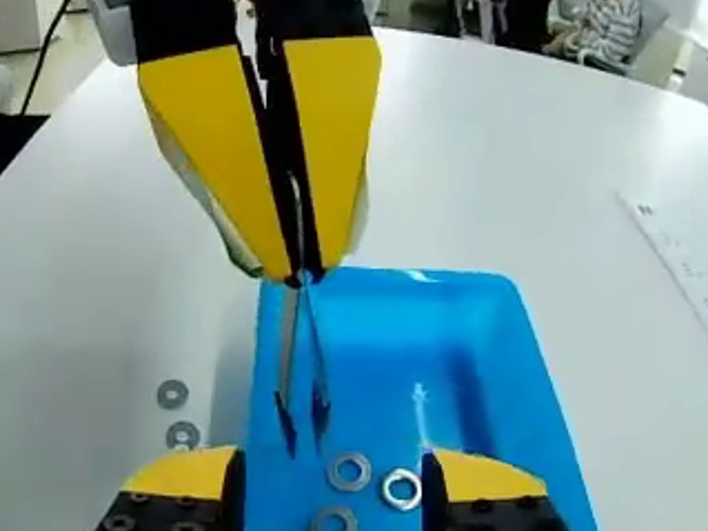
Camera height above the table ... 203 millimeters
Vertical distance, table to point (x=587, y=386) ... 0 millimeters
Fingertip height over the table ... 75 millimeters
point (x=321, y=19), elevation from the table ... 177 millimeters
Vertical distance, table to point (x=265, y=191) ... 153 millimeters
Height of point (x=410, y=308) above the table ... 33 millimeters
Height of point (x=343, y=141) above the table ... 159 millimeters
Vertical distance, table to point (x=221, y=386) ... 0 millimeters
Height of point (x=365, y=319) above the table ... 25 millimeters
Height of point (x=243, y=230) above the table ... 148 millimeters
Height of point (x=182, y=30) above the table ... 175 millimeters
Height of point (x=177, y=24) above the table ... 176 millimeters
